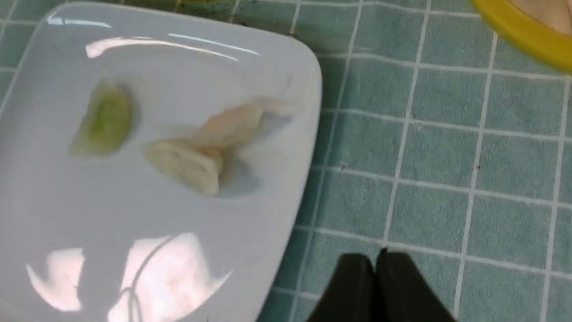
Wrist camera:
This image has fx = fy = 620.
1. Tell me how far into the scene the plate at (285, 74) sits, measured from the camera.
41.6 cm
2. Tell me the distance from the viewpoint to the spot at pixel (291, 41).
40.8 cm
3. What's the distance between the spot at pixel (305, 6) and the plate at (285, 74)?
6.3 cm
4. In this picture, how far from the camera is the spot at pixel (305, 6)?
44.5 cm
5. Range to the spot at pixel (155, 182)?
43.3 cm
